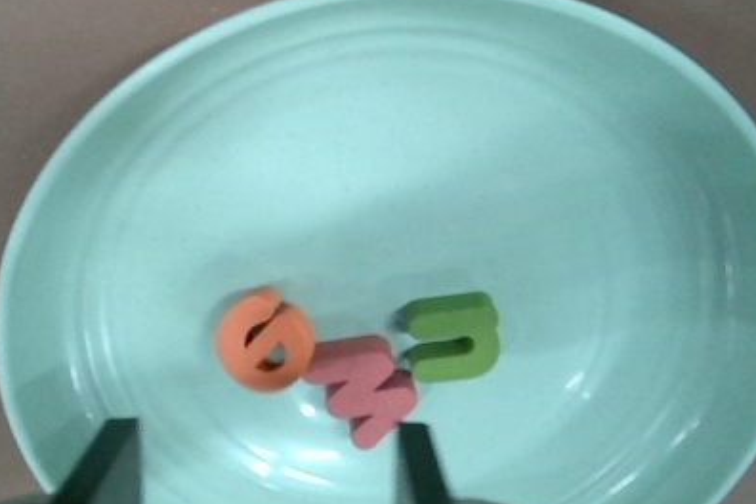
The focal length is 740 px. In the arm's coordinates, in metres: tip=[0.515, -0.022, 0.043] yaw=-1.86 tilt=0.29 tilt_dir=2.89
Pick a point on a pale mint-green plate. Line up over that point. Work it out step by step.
Pale mint-green plate: pixel (377, 146)
Where the gripper would land: (274, 380)
Offset right in the picture ≈ 0.026 m
Offset up in the picture ≈ 0.060 m
Picture right, in the arm's axes = (cos(yaw), sin(yaw)) = (cos(-1.86), sin(-1.86)) = (-0.285, -0.958)
Picture up, in the arm's axes = (-sin(yaw), cos(yaw)) = (0.958, -0.285)
Move = offset right × picture right + offset up × picture up = 0.026 × (-0.285, -0.958) + 0.060 × (0.958, -0.285) = (0.050, -0.042) m
Target = tip + move = (0.515, -0.022) + (0.050, -0.042) = (0.565, -0.064) m
Length of the move = √(0.050² + (-0.042)²) = 0.065 m
Already lined up (within 0.02 m)? 0.065 ≥ 0.02, so no
